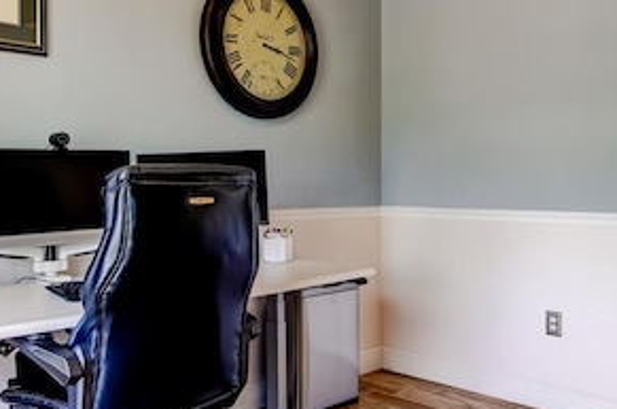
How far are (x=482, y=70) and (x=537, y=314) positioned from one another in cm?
129

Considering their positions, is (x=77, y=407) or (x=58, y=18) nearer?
(x=77, y=407)

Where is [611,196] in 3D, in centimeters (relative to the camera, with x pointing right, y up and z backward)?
(140, 5, -282)

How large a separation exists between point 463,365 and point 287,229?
1300 millimetres

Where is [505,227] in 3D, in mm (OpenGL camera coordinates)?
(1025, -112, -3188)

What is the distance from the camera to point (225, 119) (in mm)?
2958

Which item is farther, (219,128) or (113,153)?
(219,128)

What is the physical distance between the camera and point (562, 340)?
3014 mm

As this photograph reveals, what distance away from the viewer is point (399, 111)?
365cm

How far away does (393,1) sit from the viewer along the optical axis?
12.0ft

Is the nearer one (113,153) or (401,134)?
(113,153)

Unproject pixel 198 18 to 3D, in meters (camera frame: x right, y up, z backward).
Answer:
(-0.51, 0.88, -2.82)

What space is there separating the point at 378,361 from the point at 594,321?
51.4 inches

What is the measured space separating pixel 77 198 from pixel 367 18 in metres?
2.13

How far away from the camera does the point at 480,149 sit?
3276 mm

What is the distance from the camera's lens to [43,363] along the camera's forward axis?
1546 millimetres

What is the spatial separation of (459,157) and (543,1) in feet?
3.00

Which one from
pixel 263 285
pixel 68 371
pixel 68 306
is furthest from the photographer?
pixel 263 285

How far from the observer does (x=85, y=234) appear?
2293mm

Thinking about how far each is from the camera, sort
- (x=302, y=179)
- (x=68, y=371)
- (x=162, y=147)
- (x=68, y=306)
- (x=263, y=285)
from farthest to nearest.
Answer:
1. (x=302, y=179)
2. (x=162, y=147)
3. (x=263, y=285)
4. (x=68, y=306)
5. (x=68, y=371)

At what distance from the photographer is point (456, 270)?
3398 mm

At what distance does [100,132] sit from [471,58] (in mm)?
1969

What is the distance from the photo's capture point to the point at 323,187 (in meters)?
3.41
